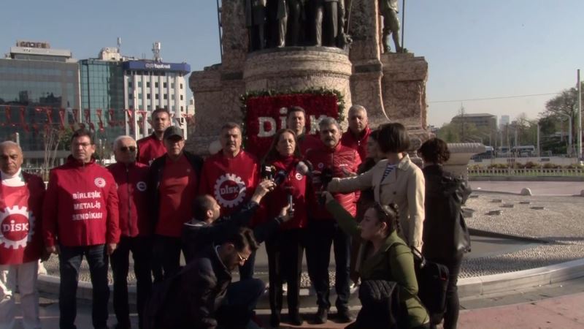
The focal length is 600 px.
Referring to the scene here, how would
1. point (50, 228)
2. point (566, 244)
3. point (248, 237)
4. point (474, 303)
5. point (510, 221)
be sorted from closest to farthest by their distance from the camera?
point (248, 237) → point (50, 228) → point (474, 303) → point (566, 244) → point (510, 221)

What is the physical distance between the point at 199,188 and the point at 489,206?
10588mm

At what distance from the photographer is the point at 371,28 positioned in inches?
428

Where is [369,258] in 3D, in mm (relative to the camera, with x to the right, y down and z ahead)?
(476, 580, 3688)

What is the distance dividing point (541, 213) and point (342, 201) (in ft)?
29.5

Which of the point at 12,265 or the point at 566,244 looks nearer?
the point at 12,265

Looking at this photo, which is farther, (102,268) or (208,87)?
(208,87)

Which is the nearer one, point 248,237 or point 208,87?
point 248,237

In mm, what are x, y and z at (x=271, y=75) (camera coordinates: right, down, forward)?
(-331, -1411, 9492)

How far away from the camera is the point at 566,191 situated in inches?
827

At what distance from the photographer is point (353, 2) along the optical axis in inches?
426

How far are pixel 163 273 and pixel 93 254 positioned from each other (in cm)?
63

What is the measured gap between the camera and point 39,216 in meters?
4.89

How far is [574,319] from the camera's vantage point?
511 centimetres

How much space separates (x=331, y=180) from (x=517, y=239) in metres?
5.72

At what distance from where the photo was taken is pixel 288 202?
16.1 feet

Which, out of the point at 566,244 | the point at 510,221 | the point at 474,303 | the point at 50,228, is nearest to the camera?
the point at 50,228

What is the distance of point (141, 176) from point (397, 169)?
7.36 feet

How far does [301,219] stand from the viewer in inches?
198

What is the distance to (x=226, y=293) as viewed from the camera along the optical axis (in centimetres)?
394

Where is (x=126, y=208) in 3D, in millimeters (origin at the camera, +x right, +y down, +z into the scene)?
(-1380, 362, 4980)

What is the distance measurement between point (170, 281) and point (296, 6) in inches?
269

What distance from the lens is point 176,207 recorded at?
4879 millimetres
